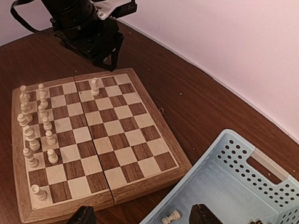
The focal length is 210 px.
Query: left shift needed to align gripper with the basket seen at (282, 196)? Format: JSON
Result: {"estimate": false}
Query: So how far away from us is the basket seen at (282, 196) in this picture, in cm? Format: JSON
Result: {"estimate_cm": 28.9}
